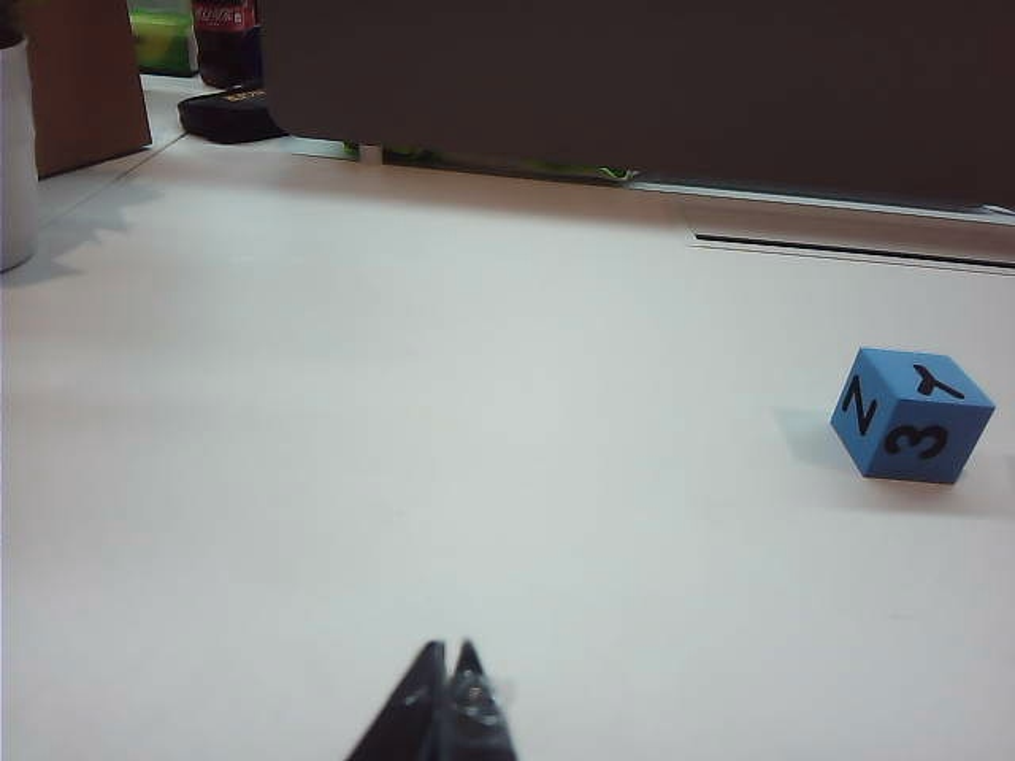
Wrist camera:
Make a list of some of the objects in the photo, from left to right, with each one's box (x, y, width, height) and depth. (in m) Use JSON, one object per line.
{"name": "white plant pot", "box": [0, 41, 38, 229], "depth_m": 0.447}
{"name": "brown cardboard box", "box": [25, 0, 126, 176], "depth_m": 0.616}
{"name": "Coca-Cola bottle", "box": [192, 0, 67, 87], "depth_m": 0.905}
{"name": "dark brown panel", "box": [262, 0, 753, 206], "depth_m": 0.697}
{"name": "blue cube", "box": [831, 347, 163, 137], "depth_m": 0.357}

